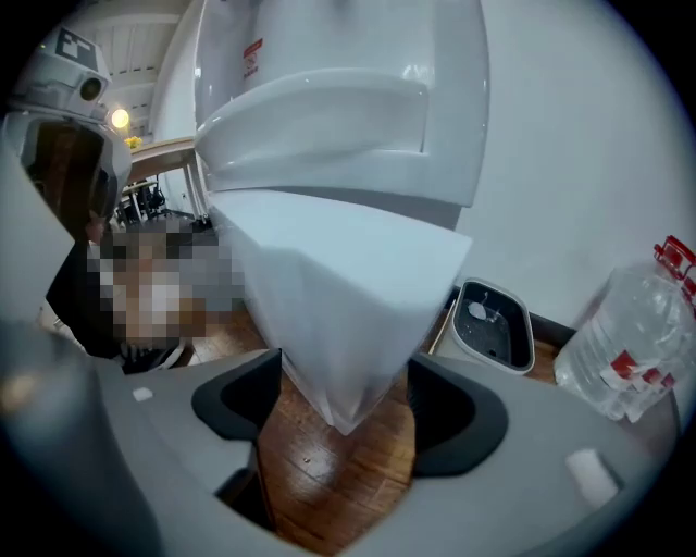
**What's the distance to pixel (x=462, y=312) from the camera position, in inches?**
12.9 in

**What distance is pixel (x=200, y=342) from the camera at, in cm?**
38.0 cm

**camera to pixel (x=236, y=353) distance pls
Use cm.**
37.2 cm

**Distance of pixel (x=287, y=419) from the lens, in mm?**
262 mm

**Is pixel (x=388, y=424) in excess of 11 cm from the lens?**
yes

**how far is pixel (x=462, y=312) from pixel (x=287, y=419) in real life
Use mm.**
447 mm

